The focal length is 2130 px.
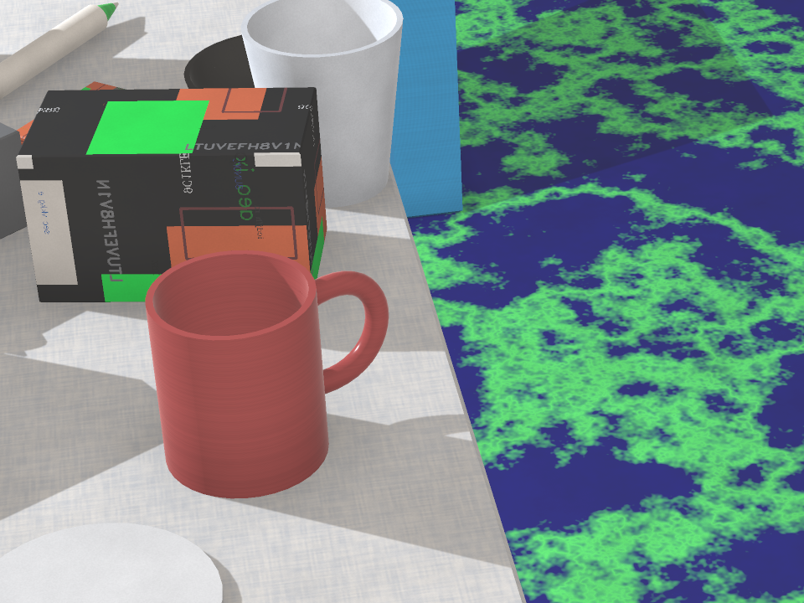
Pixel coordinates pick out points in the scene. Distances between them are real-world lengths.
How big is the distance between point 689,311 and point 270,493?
1493mm

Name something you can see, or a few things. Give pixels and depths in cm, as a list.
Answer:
- mug (255,381): 82.3 cm

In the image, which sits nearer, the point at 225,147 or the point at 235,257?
the point at 235,257

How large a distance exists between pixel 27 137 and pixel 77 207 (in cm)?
3.9

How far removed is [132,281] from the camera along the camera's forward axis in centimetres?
97.6

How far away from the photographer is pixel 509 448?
2100 millimetres

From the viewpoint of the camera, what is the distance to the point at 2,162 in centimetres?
102.1

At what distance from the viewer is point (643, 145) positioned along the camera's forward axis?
103.39 inches

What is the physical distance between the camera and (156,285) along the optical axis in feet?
2.782

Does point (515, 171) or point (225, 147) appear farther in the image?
point (515, 171)

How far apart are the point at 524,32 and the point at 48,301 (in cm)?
200.0

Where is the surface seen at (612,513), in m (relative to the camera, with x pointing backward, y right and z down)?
(-2.003, 0.198, 0.200)

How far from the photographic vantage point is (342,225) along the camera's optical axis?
1034 mm

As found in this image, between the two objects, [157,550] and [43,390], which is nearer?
[157,550]

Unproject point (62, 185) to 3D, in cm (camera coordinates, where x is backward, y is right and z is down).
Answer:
(-95.1, -15.2, -5.2)

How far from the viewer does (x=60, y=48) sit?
1.200 metres

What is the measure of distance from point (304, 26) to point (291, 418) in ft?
0.946

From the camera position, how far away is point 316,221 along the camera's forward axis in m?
0.988
